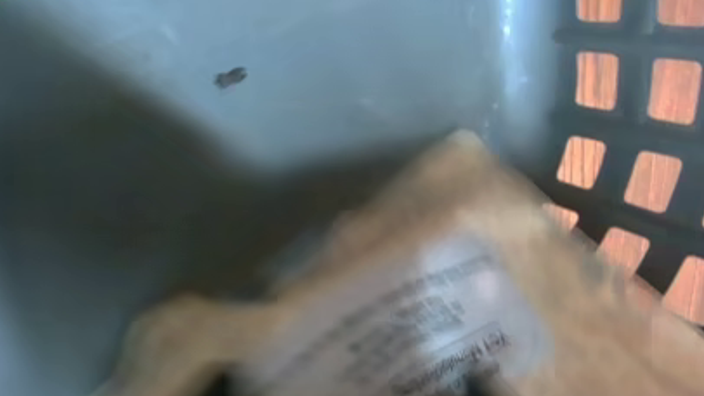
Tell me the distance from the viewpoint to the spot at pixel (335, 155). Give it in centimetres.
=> 15.4 cm
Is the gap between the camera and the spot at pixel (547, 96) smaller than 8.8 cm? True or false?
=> false
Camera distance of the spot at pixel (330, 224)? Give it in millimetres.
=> 161 mm
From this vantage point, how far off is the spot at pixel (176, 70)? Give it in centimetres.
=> 11.7 cm
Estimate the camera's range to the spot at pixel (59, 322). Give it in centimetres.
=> 11.8 cm
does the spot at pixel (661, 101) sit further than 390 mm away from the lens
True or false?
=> false
